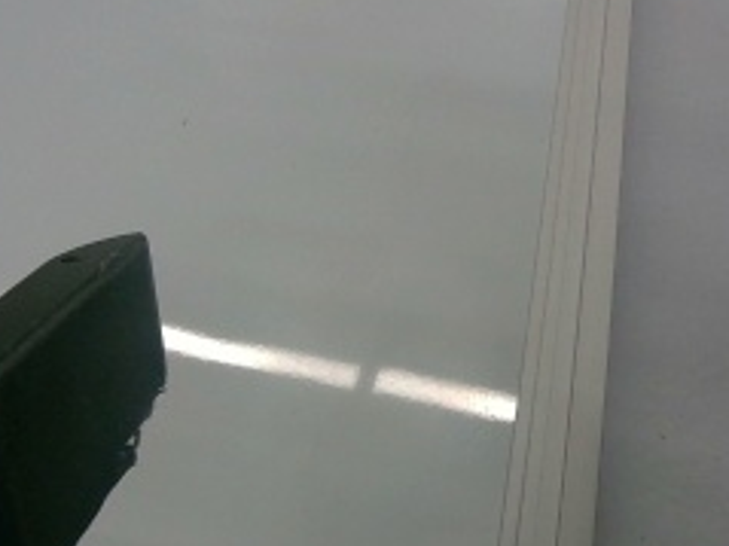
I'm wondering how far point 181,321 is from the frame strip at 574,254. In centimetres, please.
about 9.1 cm
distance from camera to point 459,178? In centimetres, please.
about 16.4 cm
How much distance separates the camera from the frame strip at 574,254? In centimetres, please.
about 14.4 cm
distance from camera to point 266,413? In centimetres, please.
about 14.4 cm
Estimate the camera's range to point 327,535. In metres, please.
about 0.132 m
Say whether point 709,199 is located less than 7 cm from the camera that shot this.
no
